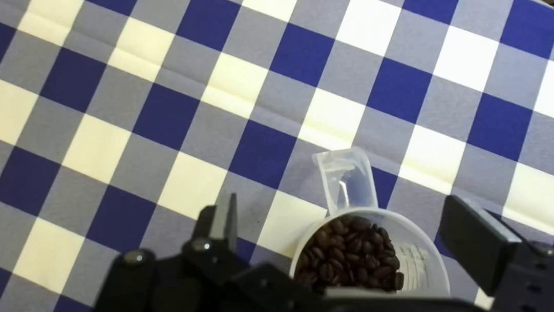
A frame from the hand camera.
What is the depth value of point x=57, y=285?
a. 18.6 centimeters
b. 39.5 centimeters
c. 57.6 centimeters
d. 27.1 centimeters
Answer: d. 27.1 centimeters
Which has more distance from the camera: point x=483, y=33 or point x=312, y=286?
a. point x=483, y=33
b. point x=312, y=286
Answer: a. point x=483, y=33
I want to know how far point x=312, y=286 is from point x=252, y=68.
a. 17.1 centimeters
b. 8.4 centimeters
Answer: a. 17.1 centimeters
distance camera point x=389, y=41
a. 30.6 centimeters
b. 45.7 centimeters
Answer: a. 30.6 centimeters
